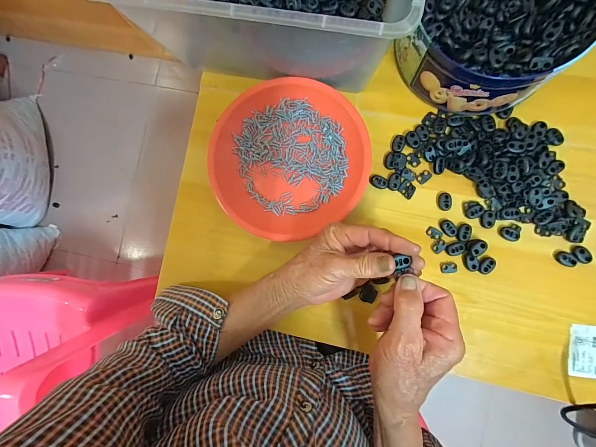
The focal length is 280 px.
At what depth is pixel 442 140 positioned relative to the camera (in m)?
0.327

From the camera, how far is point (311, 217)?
1.140ft

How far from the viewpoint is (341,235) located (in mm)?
280

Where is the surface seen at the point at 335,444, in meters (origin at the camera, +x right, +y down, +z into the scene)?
(0.037, 0.215, 0.270)

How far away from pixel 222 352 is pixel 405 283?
22.5 centimetres

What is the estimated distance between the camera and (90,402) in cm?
21.4

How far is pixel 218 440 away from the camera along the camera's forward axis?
216 millimetres

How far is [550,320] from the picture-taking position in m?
0.326

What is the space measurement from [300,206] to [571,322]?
1.133ft

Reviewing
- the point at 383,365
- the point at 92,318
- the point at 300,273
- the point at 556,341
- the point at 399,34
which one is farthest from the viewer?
the point at 92,318

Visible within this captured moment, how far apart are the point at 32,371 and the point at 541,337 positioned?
2.274 feet

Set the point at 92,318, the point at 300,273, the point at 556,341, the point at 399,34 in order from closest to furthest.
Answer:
the point at 399,34 < the point at 300,273 < the point at 556,341 < the point at 92,318

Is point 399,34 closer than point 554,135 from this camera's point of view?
Yes

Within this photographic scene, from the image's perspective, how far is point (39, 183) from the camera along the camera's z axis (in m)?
0.840

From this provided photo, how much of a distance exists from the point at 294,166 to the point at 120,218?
30.93 inches

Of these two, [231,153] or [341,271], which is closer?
[341,271]

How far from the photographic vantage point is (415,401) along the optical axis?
0.768ft

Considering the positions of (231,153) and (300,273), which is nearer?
(300,273)

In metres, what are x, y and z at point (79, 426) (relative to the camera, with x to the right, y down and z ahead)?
(-0.153, 0.142, 0.194)

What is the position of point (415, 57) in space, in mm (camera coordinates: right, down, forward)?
(130, -185, 309)

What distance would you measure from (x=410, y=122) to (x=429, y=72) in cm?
6.2

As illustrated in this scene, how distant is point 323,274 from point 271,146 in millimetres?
185

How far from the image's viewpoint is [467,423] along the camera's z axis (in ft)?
2.772
